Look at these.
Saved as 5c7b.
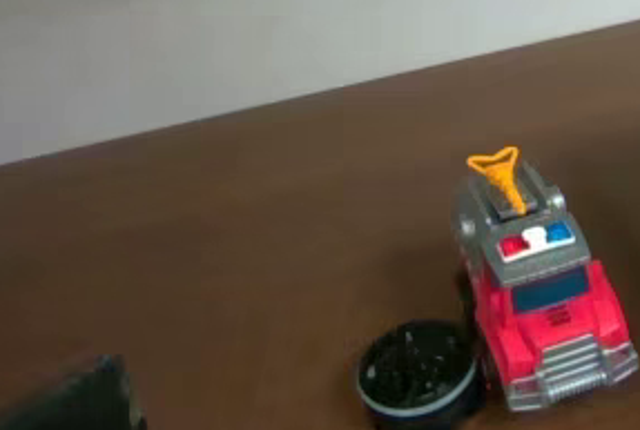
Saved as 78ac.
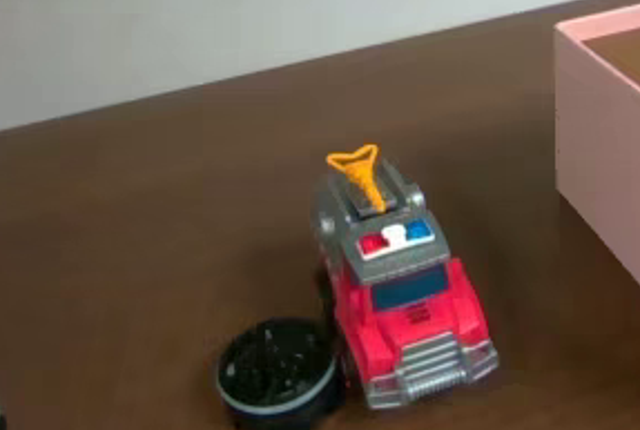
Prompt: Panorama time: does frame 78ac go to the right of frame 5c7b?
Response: Yes.

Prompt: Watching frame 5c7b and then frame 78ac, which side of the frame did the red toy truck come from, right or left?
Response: Right.

